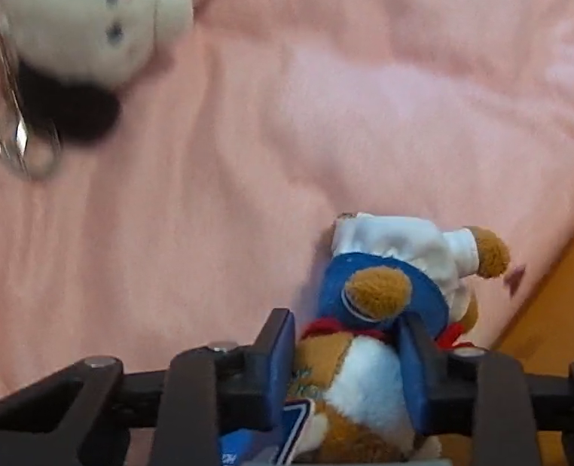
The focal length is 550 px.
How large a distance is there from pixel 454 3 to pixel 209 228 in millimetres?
176

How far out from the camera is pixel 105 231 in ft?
0.699

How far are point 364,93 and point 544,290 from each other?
0.401 feet

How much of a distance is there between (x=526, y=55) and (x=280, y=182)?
167 mm

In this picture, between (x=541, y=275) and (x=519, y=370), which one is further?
(x=541, y=275)

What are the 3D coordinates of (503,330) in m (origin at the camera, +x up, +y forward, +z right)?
(-0.043, 0.229, 0.092)

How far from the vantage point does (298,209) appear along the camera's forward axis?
228 mm

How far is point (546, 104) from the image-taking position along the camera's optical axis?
275mm

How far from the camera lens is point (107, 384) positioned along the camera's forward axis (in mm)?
87

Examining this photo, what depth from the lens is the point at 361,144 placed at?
0.236 m

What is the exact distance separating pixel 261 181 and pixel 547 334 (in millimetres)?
128

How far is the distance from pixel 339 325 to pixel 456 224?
0.106 m

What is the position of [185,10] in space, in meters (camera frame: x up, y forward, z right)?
(0.090, 0.215, -0.043)

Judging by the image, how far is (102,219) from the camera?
0.704 ft

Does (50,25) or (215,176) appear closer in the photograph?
(50,25)

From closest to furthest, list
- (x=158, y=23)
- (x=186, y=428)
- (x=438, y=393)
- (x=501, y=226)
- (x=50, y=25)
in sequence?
(x=186, y=428) → (x=438, y=393) → (x=50, y=25) → (x=158, y=23) → (x=501, y=226)

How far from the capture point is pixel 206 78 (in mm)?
247

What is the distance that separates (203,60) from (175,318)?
11.9 cm

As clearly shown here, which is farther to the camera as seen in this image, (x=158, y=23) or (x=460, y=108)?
(x=460, y=108)

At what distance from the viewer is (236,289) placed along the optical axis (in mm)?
214

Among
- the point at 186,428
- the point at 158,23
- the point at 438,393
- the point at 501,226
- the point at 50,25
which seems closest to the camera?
the point at 186,428

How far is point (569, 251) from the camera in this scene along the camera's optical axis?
24.5 cm

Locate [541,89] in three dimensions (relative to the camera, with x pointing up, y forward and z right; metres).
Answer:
(0.079, 0.284, 0.141)
